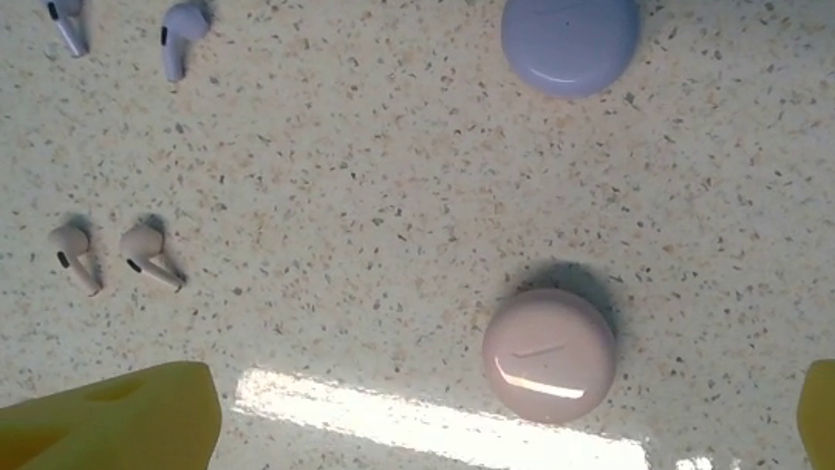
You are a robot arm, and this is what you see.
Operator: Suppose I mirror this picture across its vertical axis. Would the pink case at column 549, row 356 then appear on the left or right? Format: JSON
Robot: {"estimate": "left"}
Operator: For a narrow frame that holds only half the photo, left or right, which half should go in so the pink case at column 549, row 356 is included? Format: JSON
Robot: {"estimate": "right"}
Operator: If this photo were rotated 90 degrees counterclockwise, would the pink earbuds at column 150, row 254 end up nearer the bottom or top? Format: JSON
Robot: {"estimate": "bottom"}
